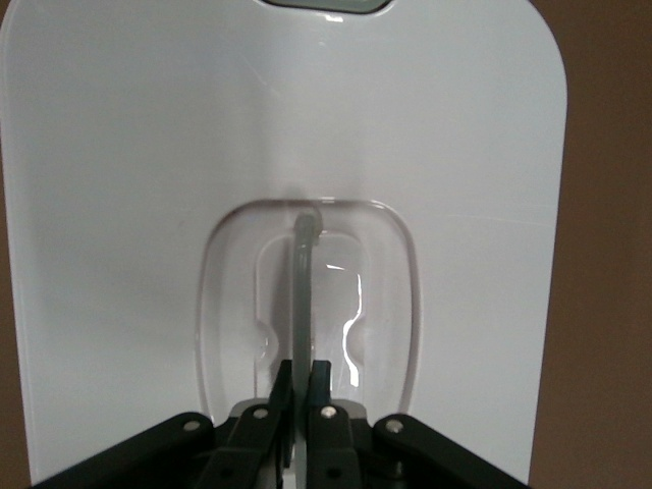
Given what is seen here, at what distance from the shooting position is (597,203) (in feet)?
1.180

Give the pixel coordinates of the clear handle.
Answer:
(304, 295)

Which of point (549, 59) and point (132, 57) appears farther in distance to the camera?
point (549, 59)

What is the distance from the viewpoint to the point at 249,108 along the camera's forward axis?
6.05 inches

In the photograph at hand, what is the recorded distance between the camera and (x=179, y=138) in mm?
152

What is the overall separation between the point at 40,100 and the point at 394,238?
0.146 meters

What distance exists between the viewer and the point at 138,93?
5.78 inches

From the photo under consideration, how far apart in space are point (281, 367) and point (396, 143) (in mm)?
103

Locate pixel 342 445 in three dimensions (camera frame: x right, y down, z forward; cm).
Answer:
(0.3, 4.9, 9.8)

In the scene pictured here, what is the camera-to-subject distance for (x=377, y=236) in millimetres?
173

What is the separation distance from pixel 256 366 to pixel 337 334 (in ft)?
0.128

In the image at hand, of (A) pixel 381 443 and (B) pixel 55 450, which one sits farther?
(B) pixel 55 450

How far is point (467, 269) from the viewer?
0.592ft

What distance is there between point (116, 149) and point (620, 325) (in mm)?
450

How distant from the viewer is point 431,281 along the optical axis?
0.587 ft

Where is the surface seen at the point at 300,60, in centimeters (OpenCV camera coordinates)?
(-1.1, -7.3, 15.3)

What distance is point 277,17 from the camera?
149 millimetres

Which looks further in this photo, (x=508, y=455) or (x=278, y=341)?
(x=508, y=455)
